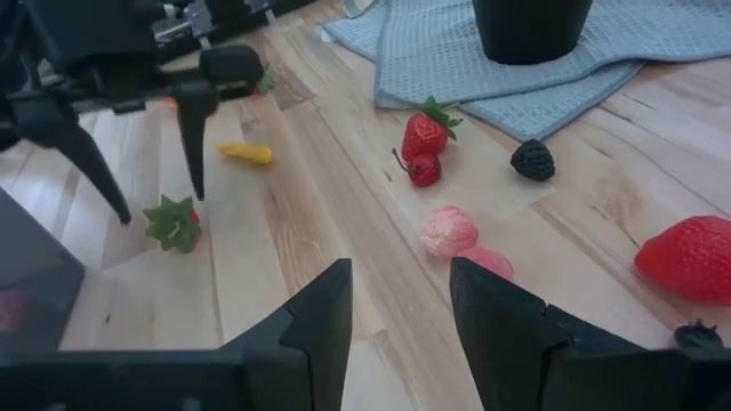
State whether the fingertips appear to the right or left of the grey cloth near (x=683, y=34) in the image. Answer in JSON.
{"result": "left"}

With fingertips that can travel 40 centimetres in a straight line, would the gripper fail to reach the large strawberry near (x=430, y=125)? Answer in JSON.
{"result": false}

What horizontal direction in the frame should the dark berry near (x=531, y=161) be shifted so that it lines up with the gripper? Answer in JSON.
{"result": "left"}

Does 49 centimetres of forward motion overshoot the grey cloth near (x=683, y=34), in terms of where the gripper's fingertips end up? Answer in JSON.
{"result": true}

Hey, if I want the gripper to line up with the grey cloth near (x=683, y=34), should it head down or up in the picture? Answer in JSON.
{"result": "up"}

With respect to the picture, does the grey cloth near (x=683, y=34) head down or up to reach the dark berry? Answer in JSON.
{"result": "down"}

